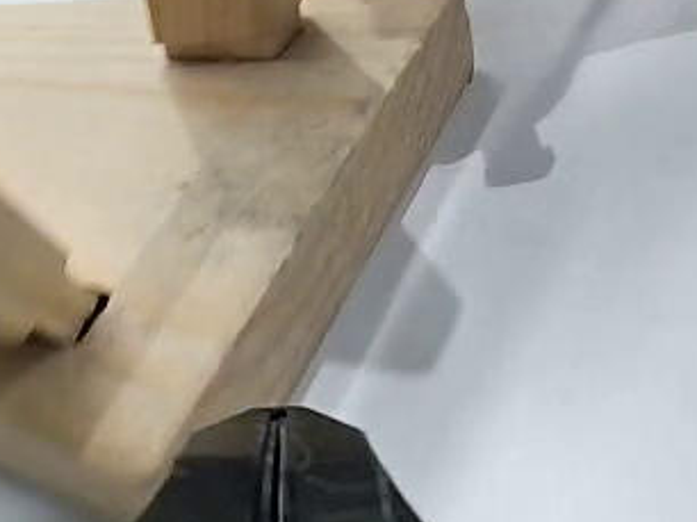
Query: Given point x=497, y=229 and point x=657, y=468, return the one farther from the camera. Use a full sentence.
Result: For point x=497, y=229 versus point x=657, y=468, the deeper object is point x=497, y=229.
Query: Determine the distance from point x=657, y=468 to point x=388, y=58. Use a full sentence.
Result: The actual distance between point x=657, y=468 and point x=388, y=58 is close to 108 mm.
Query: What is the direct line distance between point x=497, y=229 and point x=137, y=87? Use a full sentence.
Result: A straight line from point x=497, y=229 to point x=137, y=87 would be 100 mm long.
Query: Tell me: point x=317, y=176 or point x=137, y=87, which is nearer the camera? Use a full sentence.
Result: The nearer to the camera, of point x=317, y=176 and point x=137, y=87, is point x=317, y=176.
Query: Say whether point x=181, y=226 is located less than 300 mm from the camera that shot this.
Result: yes
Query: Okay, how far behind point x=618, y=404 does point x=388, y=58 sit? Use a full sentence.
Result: In this image, point x=388, y=58 is behind point x=618, y=404 by roughly 52 mm.
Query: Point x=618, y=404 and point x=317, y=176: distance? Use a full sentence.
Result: Point x=618, y=404 and point x=317, y=176 are 72 mm apart.
